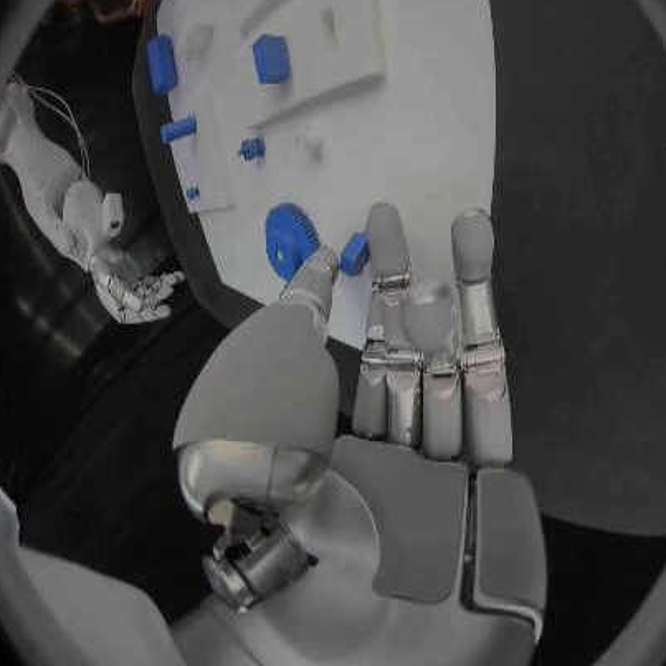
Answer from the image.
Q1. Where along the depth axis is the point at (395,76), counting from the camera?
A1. Estimated at 7.9 centimetres.

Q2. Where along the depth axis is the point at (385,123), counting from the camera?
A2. Estimated at 9.6 centimetres.

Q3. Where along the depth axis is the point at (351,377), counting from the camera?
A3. Estimated at 24.6 centimetres.

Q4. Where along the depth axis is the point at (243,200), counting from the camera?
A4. Estimated at 20.3 centimetres.

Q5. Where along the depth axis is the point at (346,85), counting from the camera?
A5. Estimated at 8.7 centimetres.

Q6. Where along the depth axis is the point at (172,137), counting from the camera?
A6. Estimated at 15.4 centimetres.

